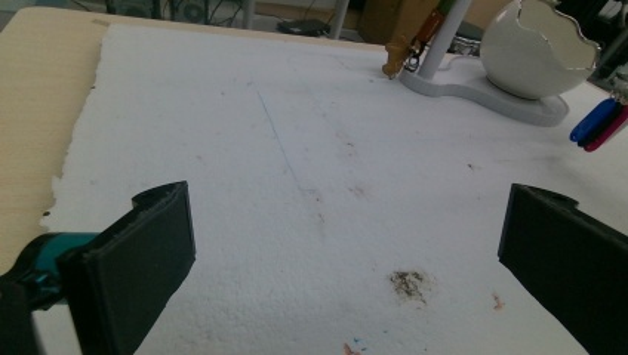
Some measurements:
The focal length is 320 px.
Pixel [608, 198] — depth in inches? Roughly is fine. Write numbers in words.
=> twelve inches
From the camera, how far is pixel [185, 89] in inches? Roughly is fine. Write numbers in words.
=> eleven inches
How far does pixel [165, 321] lie from the point of view of this shot in inches? Roughly is fine. Write numbers in words.
=> six inches
What is the depth value of pixel [384, 243] in inches? Roughly is fine. Write numbers in words.
=> eight inches
How far back from the lens is pixel [428, 148] in inches? Roughly is fine. Write numbers in words.
=> twelve inches
Between pixel [166, 122] and pixel [594, 15], which is nearer the lens?
=> pixel [166, 122]
